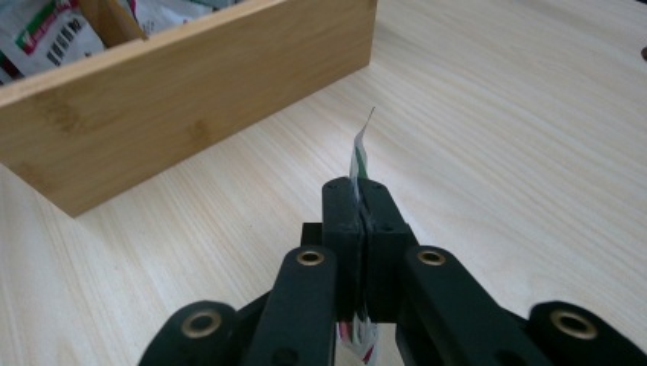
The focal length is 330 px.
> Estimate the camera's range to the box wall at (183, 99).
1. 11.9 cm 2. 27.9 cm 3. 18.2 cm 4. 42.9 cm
3. 18.2 cm
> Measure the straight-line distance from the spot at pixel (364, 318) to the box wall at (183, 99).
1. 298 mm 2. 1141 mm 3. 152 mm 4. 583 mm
3. 152 mm
